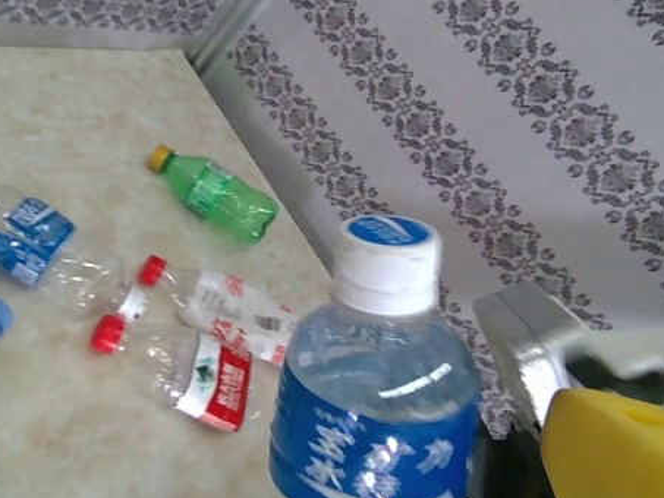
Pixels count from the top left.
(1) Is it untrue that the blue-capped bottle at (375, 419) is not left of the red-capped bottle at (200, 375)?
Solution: no
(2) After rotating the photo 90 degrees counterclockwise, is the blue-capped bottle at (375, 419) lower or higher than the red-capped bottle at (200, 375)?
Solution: higher
